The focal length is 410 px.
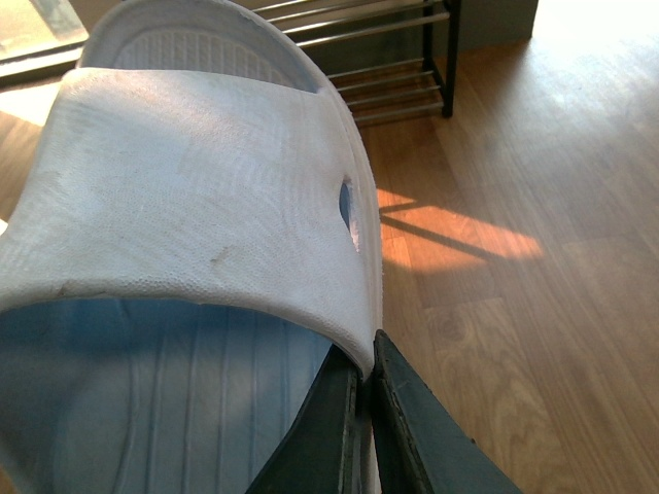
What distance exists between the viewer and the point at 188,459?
11.8 cm

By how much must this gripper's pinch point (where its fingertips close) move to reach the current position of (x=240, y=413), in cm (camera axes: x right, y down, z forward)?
(-3.5, 2.7, 2.4)

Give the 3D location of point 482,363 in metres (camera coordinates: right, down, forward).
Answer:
(0.188, 0.138, 0.502)

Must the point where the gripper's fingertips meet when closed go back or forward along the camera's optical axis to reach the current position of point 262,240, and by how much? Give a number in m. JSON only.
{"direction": "back", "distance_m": 0.022}

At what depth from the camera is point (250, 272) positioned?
0.072 m

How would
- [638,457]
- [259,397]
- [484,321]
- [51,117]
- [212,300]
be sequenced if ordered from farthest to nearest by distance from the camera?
[484,321] → [638,457] → [259,397] → [51,117] → [212,300]

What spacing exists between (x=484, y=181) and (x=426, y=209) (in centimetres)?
11.1

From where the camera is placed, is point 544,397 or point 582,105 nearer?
point 544,397

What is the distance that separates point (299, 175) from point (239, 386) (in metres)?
0.072

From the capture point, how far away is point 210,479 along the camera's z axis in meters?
0.115

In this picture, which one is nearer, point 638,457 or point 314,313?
point 314,313

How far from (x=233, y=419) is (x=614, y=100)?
900 millimetres

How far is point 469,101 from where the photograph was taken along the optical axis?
82.8cm

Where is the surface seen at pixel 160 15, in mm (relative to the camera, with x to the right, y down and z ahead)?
(-52, -73, 125)

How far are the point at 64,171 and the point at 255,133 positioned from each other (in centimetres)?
4.2

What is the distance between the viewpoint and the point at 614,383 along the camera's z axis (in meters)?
0.466

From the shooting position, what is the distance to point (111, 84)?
105 millimetres

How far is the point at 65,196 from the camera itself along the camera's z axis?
8.1 centimetres

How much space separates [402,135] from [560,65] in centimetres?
39.4

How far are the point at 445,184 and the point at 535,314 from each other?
260 millimetres

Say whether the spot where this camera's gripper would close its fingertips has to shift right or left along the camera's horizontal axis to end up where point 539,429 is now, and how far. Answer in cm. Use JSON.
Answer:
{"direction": "right", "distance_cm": 22.5}

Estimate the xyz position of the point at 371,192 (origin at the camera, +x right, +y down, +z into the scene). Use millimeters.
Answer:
(13, -19, 130)

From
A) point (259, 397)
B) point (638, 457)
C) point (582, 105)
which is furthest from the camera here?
point (582, 105)

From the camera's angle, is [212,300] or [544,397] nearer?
[212,300]

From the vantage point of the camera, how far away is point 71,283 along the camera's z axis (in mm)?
67

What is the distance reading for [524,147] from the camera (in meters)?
0.708

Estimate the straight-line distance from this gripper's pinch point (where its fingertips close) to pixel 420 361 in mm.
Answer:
444
